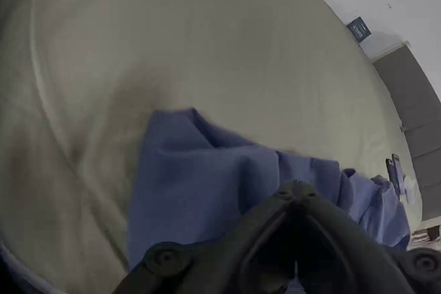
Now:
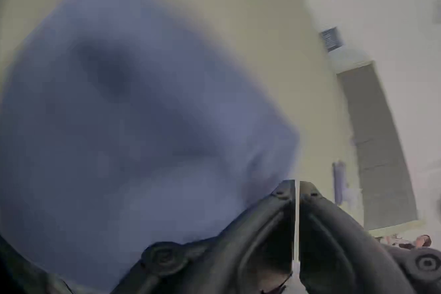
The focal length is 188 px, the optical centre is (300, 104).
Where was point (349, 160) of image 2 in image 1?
[402, 151]
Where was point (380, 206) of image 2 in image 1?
[437, 194]
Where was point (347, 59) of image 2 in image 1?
[380, 45]
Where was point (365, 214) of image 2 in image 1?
[423, 205]
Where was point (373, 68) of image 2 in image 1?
[408, 49]
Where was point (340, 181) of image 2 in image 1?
[397, 174]
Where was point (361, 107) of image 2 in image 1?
[404, 93]
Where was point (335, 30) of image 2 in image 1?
[359, 20]
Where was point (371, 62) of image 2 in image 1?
[404, 44]
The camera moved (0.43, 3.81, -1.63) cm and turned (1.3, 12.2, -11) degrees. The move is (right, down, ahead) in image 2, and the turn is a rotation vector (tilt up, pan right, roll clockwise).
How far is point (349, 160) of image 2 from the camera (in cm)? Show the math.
Match in image 1: (402, 151)
Lens distortion: too large to triangulate
Estimated depth ≈ 85.3 cm
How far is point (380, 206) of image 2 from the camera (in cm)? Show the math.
Match in image 1: (437, 194)
Lens distortion: too large to triangulate
Estimated depth ≈ 77.8 cm
